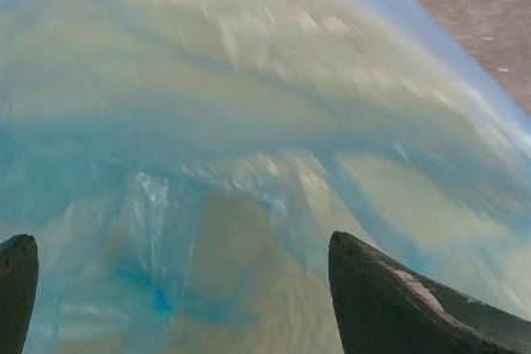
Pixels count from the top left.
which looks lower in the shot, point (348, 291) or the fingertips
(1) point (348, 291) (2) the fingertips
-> 1
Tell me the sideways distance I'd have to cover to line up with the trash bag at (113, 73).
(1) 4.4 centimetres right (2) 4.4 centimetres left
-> 2
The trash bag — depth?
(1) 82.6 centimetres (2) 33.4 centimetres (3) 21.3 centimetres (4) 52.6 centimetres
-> 2
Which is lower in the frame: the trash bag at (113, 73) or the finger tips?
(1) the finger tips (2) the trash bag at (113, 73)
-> 1
